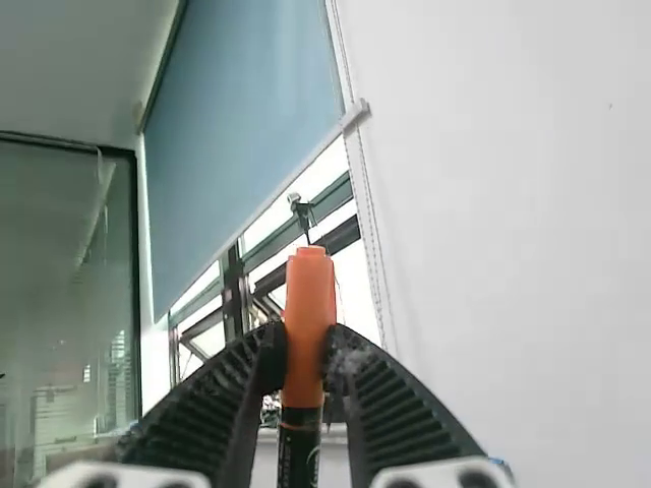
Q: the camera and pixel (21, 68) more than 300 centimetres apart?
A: no
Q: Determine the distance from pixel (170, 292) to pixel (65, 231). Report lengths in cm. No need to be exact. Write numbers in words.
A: eighty-nine centimetres
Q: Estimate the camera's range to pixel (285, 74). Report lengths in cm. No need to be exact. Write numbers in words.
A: one hundred eleven centimetres
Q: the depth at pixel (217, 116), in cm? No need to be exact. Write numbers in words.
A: one hundred fifty-one centimetres
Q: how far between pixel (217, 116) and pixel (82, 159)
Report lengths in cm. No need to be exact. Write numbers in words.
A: one hundred forty-five centimetres
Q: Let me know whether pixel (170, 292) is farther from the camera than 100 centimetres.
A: yes
